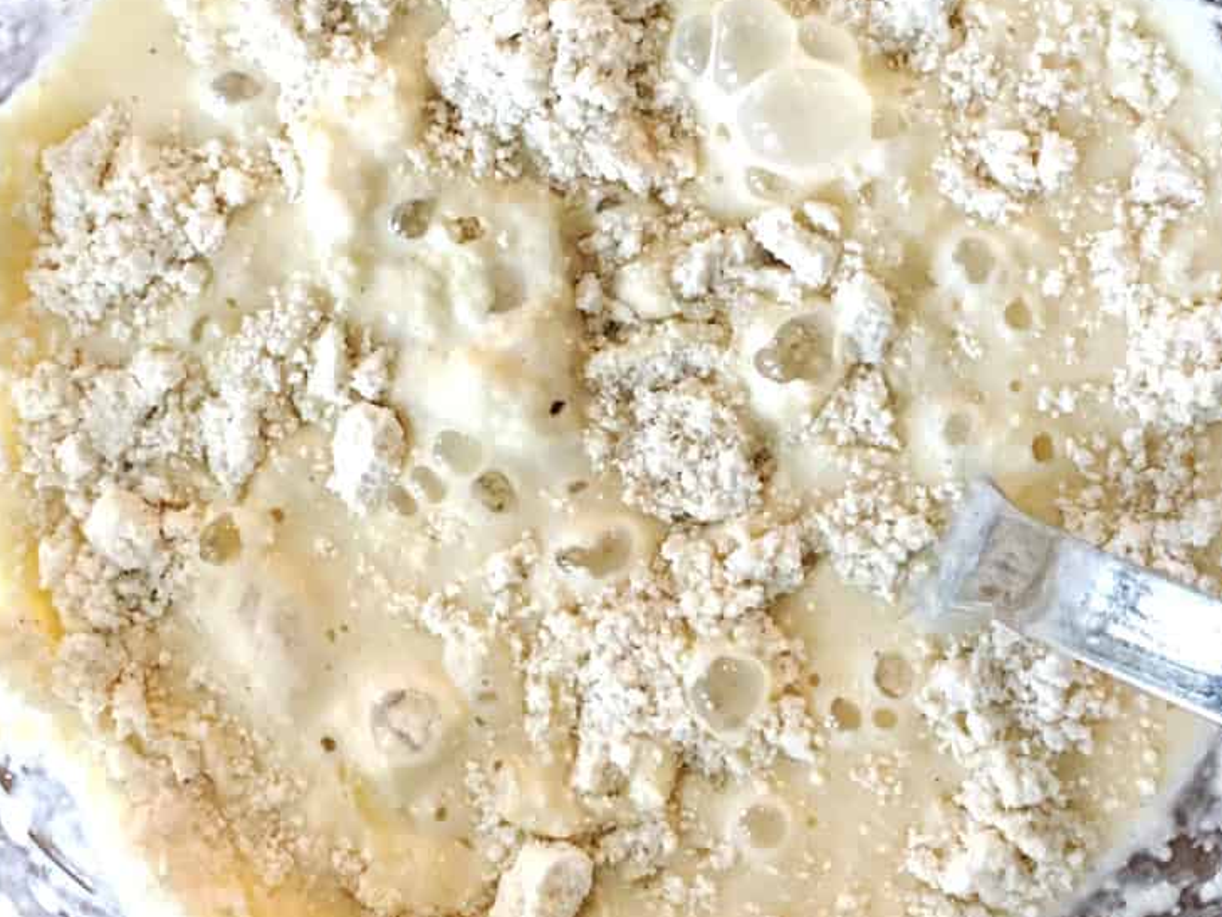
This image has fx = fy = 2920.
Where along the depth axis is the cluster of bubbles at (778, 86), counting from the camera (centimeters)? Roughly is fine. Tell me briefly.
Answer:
33cm or so.
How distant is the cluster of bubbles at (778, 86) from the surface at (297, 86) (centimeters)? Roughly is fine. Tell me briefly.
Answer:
About 5cm, straight-line.
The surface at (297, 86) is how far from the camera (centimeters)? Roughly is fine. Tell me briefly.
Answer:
33cm.
